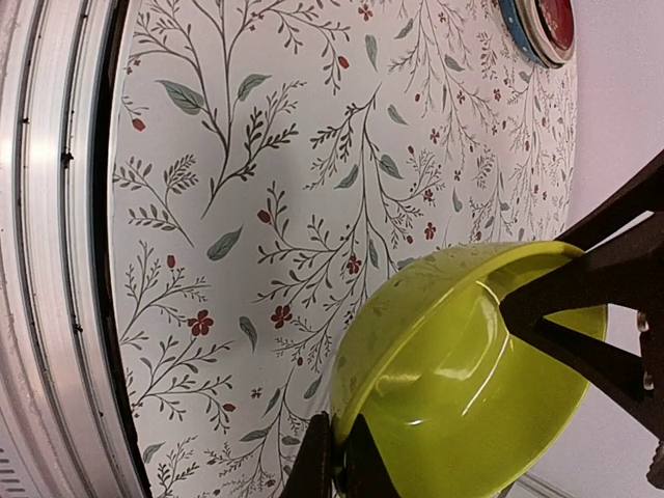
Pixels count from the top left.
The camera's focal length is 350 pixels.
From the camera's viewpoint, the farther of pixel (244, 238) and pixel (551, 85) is pixel (551, 85).
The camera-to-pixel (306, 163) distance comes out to 24.8 centimetres.
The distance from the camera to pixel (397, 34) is 26.9 centimetres.
